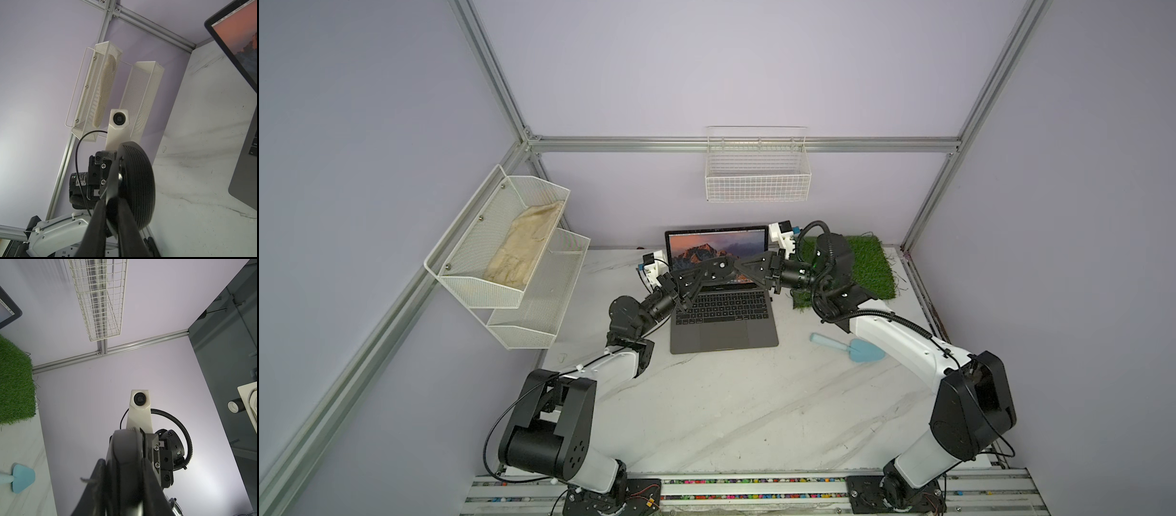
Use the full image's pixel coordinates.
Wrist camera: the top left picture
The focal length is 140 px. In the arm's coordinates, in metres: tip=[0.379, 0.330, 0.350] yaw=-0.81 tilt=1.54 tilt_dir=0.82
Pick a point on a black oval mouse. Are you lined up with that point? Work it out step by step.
Black oval mouse: pixel (139, 184)
Spot straight below the gripper: (144, 216)
Offset right in the image ≈ 0.015 m (measured parallel to the ground, though from here the point appears left of the landing spot)
Offset up in the image ≈ 0.010 m
Image right, in the arm's axes = (cos(yaw), sin(yaw)) = (cos(-0.81), sin(-0.81)) = (0.689, -0.724)
Image up, in the arm's axes = (-sin(yaw), cos(yaw)) = (0.724, 0.689)
Move = offset right × image right + offset up × image up = 0.015 × (0.689, -0.724) + 0.010 × (0.724, 0.689) = (0.018, -0.004) m
New position = tip + move = (0.379, 0.330) + (0.018, -0.004) = (0.397, 0.326) m
Distance to move = √(0.018² + (-0.004)²) = 0.018 m
Lined up (within 0.02 m)? 0.018 < 0.02, so yes
